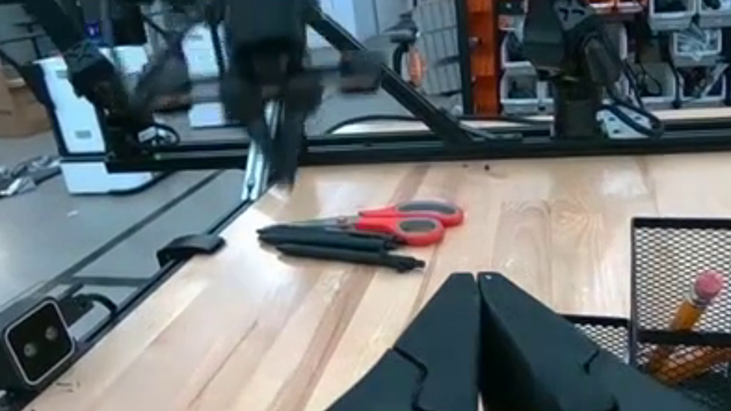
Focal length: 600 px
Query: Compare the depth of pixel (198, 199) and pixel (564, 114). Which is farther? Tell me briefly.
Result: Between pixel (198, 199) and pixel (564, 114), the object deeper in the scene is pixel (198, 199).
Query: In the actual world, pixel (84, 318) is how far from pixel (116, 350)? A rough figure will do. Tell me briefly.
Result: The vector from pixel (84, 318) to pixel (116, 350) has a length of 44mm.
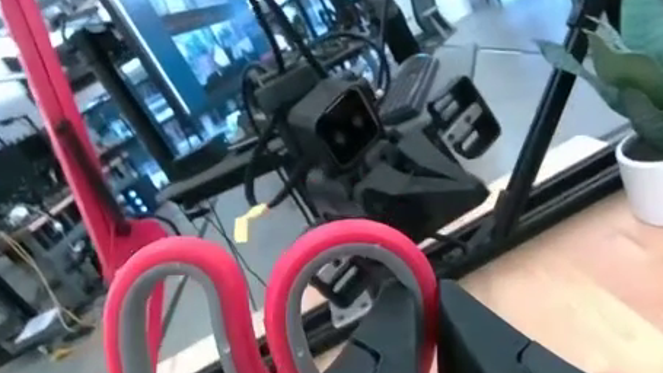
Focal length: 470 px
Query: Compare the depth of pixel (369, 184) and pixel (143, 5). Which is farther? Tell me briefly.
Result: Between pixel (369, 184) and pixel (143, 5), the object deeper in the scene is pixel (143, 5).
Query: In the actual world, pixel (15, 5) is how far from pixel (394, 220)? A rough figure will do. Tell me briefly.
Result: The vector from pixel (15, 5) to pixel (394, 220) has a length of 281mm.
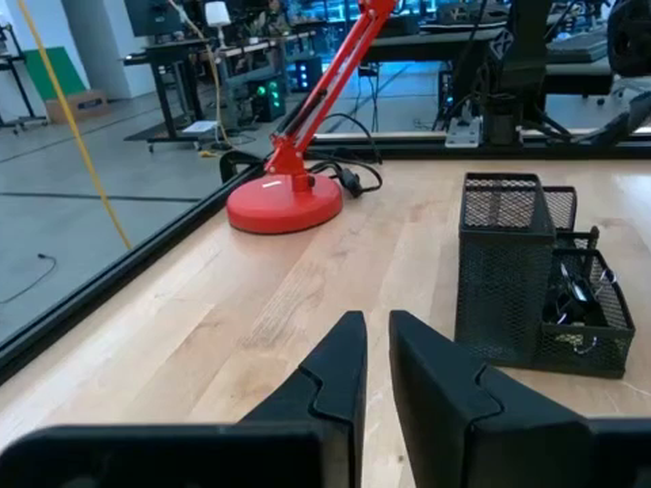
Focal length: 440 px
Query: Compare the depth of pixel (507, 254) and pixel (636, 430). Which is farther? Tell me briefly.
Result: Between pixel (507, 254) and pixel (636, 430), the object deeper in the scene is pixel (507, 254).
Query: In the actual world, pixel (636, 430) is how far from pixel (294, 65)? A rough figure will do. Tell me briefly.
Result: The vector from pixel (636, 430) to pixel (294, 65) has a length of 5328mm.
